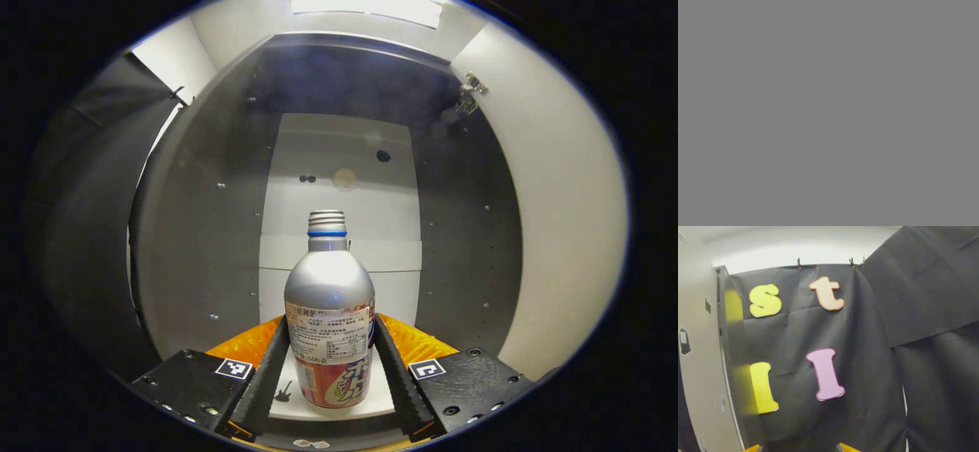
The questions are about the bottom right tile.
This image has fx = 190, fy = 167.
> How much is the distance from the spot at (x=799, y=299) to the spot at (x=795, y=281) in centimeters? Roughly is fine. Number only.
8
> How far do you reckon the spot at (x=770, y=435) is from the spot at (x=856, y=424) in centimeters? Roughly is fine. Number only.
22
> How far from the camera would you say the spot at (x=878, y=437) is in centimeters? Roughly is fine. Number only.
42
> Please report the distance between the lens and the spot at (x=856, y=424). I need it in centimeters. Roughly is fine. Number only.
42
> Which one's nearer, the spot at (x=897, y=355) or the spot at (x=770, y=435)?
spot at (x=770, y=435)
